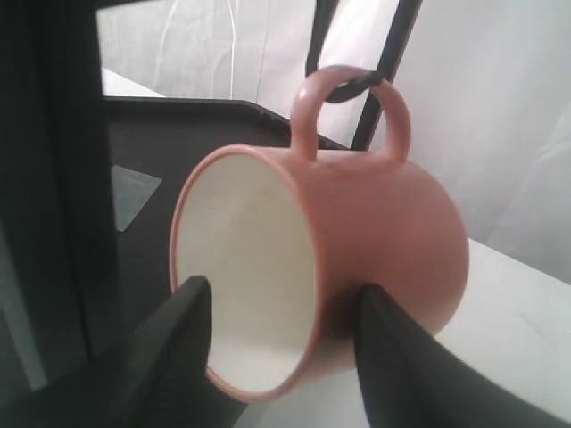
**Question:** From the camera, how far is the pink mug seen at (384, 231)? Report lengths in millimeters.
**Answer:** ~134mm

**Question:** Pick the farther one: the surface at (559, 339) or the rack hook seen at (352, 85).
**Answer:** The surface at (559, 339)

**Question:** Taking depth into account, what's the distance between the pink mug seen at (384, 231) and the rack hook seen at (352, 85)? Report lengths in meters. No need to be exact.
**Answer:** ~0.05m

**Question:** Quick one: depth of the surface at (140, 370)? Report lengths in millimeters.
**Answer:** ~72mm

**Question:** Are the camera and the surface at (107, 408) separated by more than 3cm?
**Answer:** Yes

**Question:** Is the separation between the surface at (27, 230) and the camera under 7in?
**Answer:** Yes

